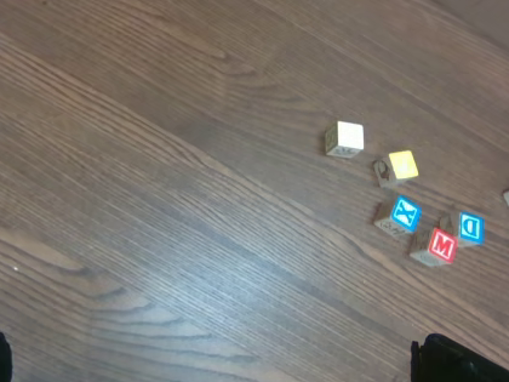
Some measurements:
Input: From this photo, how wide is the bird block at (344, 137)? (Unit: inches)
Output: I'd estimate 1.6 in.
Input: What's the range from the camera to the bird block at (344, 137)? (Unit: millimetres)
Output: 421 mm, roughly.
